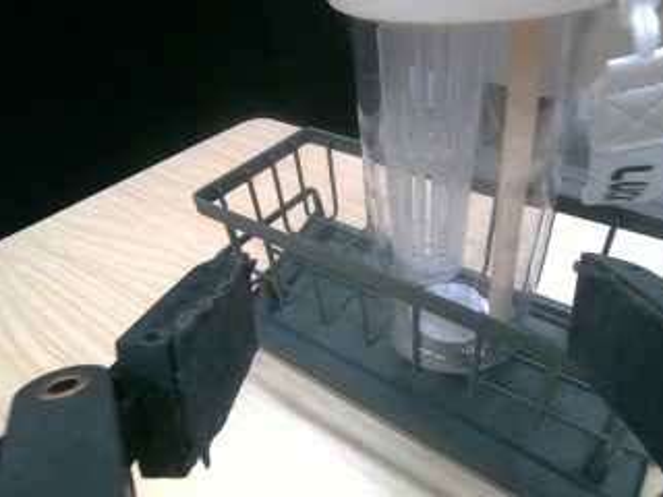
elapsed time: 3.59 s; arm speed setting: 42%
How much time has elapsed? The elapsed time is 3.59 s.
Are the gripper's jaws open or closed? They are open.
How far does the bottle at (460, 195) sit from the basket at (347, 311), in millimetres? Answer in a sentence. The basket at (347, 311) and the bottle at (460, 195) sit about 137 mm from each other.
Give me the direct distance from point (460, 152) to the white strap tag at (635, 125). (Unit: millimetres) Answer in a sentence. Between point (460, 152) and the white strap tag at (635, 125), the distance is 52 mm.
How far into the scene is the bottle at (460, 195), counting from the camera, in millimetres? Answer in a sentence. The distance from the camera to the bottle at (460, 195) is 141 mm.
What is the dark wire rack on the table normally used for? It is normally used for holding and organizing small items.
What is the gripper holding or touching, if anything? The gripper does not appear to be holding anything.
